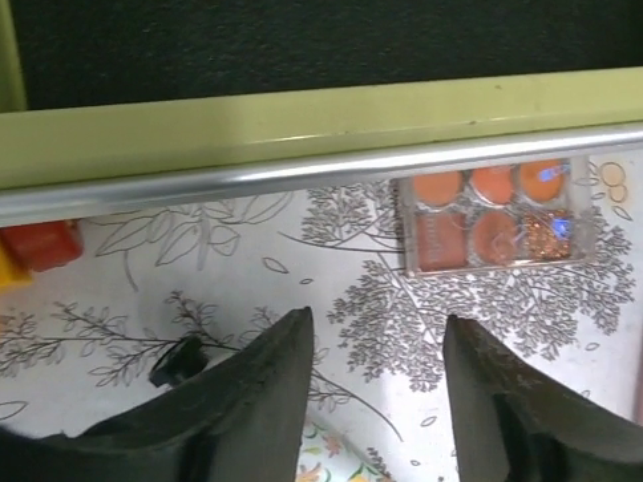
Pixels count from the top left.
<question>which one closer to camera, pixel (223,399) or pixel (567,3)?</question>
<answer>That would be pixel (223,399).</answer>
<question>Tell me which of pixel (593,85) and pixel (304,296) sits nearer to the lens.</question>
<answer>It looks like pixel (593,85) is nearer.</answer>
<question>What's the depth to pixel (456,312)? Report lengths in inches.</question>
<answer>About 7.8 in.</answer>
<question>How much distance separates the camera from pixel (339,465)? Report lengths in inches.</question>
<answer>Pixel (339,465) sits about 6.8 in away.</answer>
<question>What's the 3D distance pixel (304,296) to pixel (593,85)? Report lengths in inches.</question>
<answer>That's roughly 4.2 in.</answer>
<question>Let me know whether pixel (31,292) is farther from the camera than 14 in. Return a boolean.</question>
<answer>false</answer>
